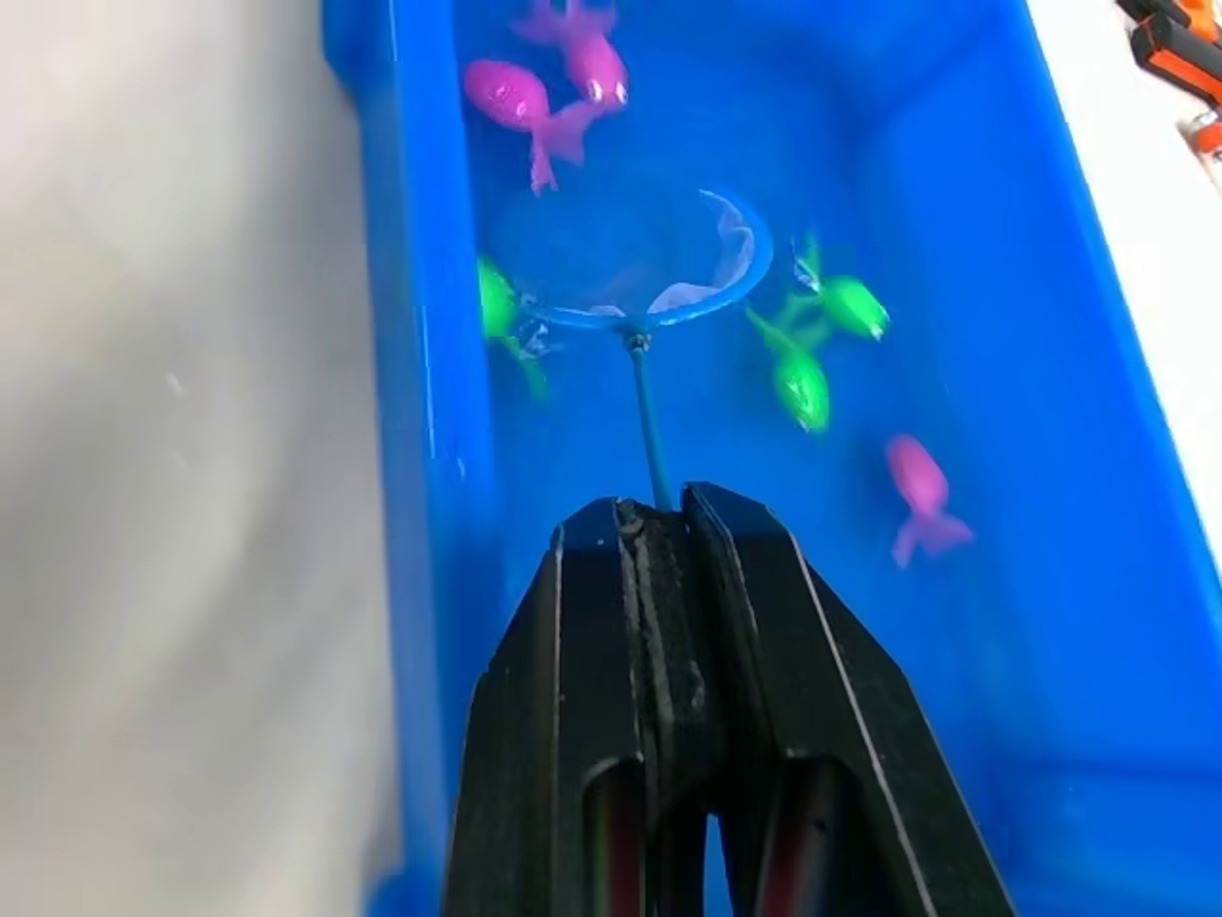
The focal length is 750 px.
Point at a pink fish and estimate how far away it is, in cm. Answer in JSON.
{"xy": [923, 486], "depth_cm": 21.1}
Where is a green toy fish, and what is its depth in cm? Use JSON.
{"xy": [499, 300], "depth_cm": 17.2}
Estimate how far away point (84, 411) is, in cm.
14.8
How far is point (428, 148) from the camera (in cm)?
12.7
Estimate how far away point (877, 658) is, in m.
0.063
